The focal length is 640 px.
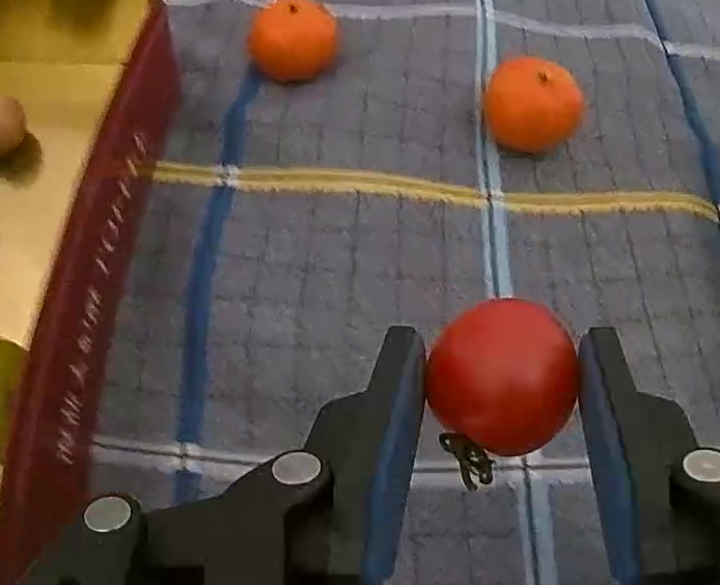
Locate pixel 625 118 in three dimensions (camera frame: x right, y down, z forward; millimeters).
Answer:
(118, -77, 260)

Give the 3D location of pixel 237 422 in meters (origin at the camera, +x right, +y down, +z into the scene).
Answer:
(-0.040, 0.041, 0.198)

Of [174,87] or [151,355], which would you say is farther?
[174,87]

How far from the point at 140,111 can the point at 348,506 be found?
0.598 feet

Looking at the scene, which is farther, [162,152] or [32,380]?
[162,152]

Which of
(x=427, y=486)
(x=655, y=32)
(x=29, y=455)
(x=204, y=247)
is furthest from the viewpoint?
(x=655, y=32)

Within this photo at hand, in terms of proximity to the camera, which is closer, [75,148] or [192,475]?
[192,475]

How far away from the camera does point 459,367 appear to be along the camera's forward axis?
11.0cm

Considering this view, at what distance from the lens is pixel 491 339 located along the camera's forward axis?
11.0 cm

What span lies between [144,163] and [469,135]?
0.130 meters

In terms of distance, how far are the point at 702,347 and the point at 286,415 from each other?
0.147m

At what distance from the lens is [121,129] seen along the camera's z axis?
0.663 feet

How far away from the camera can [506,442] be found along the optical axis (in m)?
0.108

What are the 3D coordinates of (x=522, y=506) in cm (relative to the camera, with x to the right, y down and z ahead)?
(4.6, 6.7, 18.4)

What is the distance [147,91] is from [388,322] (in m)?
0.122

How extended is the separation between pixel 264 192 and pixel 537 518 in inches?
5.84

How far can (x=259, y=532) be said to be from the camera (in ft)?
0.234

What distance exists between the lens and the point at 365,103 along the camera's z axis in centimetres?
25.8

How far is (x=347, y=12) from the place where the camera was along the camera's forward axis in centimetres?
28.6

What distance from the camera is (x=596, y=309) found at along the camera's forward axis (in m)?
0.216

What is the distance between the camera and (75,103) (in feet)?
0.846

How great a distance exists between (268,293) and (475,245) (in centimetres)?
7.6

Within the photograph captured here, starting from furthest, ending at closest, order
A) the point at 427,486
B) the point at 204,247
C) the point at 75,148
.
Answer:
1. the point at 75,148
2. the point at 204,247
3. the point at 427,486
